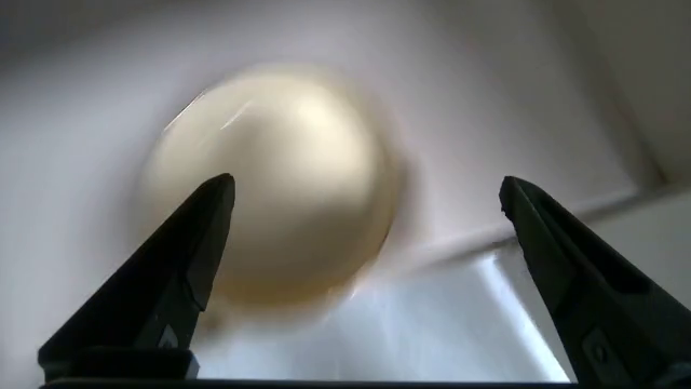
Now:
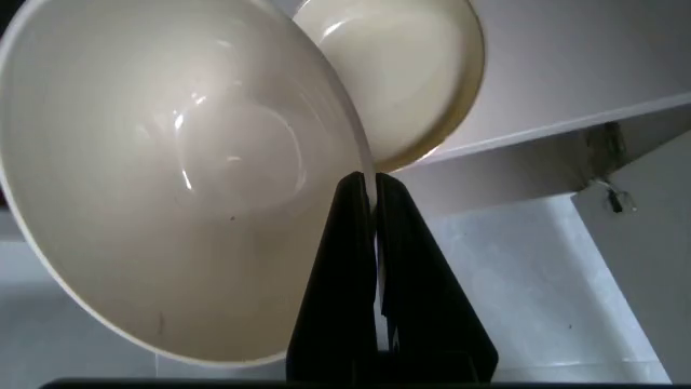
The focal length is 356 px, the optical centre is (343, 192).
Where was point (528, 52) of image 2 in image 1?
[423, 139]
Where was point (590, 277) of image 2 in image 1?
[512, 325]
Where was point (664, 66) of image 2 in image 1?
[548, 153]
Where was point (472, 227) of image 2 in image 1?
[397, 287]
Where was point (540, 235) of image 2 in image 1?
[462, 287]
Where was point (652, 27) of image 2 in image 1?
[532, 115]
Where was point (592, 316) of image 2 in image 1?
[520, 364]
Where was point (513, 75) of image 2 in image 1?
[411, 163]
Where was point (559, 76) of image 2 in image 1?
[456, 163]
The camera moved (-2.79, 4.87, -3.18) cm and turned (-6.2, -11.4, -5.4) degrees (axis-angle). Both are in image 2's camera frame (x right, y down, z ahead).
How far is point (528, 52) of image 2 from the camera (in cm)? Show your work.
Same point in image 1: (423, 139)
Lens distortion: small
Without the rotation = (423, 139) rotated by (6.2, 11.4, 5.4) degrees = (512, 106)
Parallax in y = 106 - 52 = 54 px
Pixels from centre = 106 - 192 = -86 px
Depth = (focal length * move down - pixels from centre * move ahead) / parallax = (356 * 4.87 - (-86) * (-3.18)) / 54 = (1733.72 - 273.48) / 54 = 1460.24 / 54 = 27.0 cm
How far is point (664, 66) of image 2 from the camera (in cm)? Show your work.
Same point in image 1: (548, 153)
Lens distortion: small
Without the rotation = (548, 153) rotated by (6.2, 11.4, 5.4) degrees = (666, 131)
Parallax in y = 131 - 66 = 65 px
Pixels from centre = 131 - 192 = -61 px
Depth = (focal length * move down - pixels from centre * move ahead) / parallax = (356 * 4.87 - (-61) * (-3.18)) / 65 = (1733.72 - 193.98) / 65 = 1539.74 / 65 = 23.7 cm
